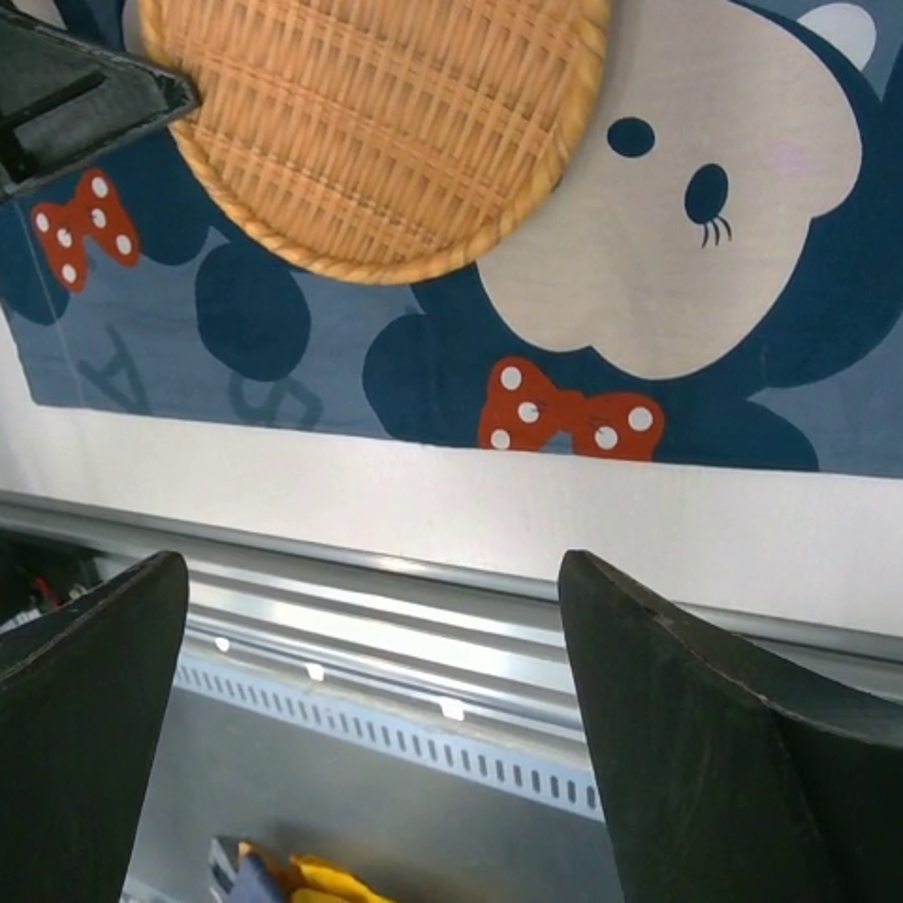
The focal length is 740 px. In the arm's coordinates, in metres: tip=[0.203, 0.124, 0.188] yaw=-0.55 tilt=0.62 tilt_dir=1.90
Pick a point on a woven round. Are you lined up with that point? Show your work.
Woven round: pixel (375, 140)
Spot straight below the gripper: (596, 323)
Error right in the picture: about -0.092 m
Error up in the picture: about 0.062 m
Picture right, in the arm's axes = (cos(yaw), sin(yaw)) = (cos(-0.55), sin(-0.55)) = (0.853, -0.523)
Picture up, in the arm's axes = (-sin(yaw), cos(yaw)) = (0.523, 0.853)
Move = error right * picture right + error up * picture up = -0.092 * (0.853, -0.523) + 0.062 * (0.523, 0.853) = (-0.046, 0.101) m
Goal = tip + move = (0.203, 0.124) + (-0.046, 0.101) = (0.157, 0.225) m
Distance to move = sqrt((-0.046)^2 + 0.101^2) = 0.111 m
Lined up (within 0.02 m)? 0.111 >= 0.02, so no
